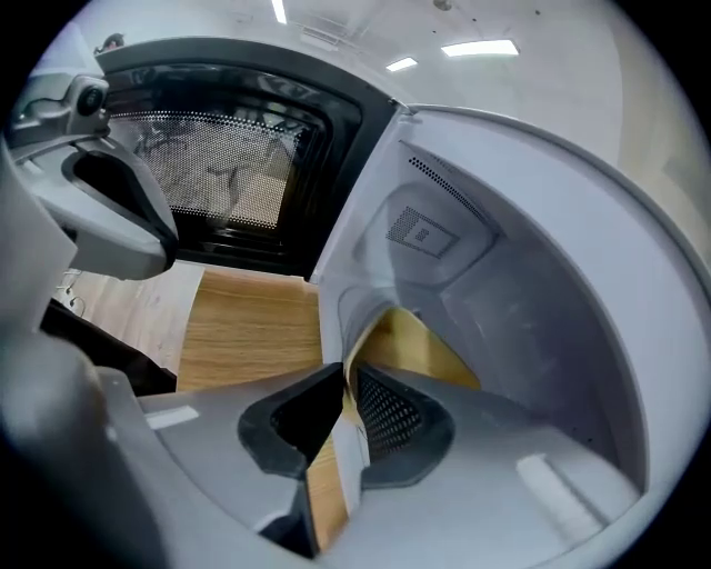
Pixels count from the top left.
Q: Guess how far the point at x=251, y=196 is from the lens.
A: 0.150 m.
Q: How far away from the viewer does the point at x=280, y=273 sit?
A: 0.228 m.
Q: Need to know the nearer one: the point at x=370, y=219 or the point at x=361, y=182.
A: The point at x=361, y=182.
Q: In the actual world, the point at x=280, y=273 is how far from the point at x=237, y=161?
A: 0.150 m.
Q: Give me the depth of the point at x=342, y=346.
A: 0.168 m.
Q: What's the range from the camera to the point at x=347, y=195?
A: 0.158 m.
